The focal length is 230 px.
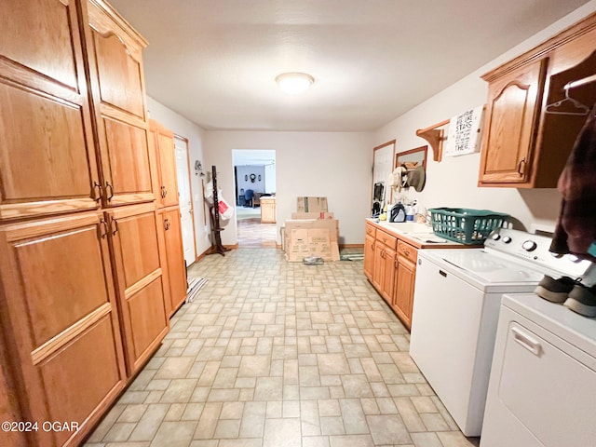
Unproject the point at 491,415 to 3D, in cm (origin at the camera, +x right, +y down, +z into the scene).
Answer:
(93, 92, 111)

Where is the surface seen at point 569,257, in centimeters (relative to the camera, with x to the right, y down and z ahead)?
(145, 18, 123)

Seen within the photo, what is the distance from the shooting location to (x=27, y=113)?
0.92 m

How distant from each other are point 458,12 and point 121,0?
1944 millimetres

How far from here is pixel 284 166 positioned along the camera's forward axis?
475 cm

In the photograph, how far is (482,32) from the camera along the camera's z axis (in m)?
1.55

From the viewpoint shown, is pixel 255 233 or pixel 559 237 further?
pixel 255 233

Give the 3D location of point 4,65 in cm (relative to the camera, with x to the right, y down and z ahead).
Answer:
(-106, -57, 83)

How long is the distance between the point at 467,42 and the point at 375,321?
2.46 metres

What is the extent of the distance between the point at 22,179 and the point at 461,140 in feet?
9.63

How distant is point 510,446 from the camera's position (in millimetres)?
1002

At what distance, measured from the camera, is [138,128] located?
160 centimetres

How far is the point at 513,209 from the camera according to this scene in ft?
5.82

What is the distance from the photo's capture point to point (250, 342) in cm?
208

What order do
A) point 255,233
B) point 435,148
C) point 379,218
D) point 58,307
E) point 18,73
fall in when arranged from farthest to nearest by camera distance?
1. point 255,233
2. point 379,218
3. point 435,148
4. point 58,307
5. point 18,73

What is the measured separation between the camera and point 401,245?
2240 millimetres

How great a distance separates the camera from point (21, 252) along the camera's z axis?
35.6 inches

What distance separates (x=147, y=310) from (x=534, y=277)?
2.49m

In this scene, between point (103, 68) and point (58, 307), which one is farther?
point (103, 68)

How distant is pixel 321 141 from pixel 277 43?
3.08 meters

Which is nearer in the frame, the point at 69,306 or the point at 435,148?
the point at 69,306

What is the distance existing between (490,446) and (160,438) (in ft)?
5.57

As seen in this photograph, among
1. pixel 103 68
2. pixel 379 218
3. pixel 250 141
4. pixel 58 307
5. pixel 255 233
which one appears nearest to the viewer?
pixel 58 307
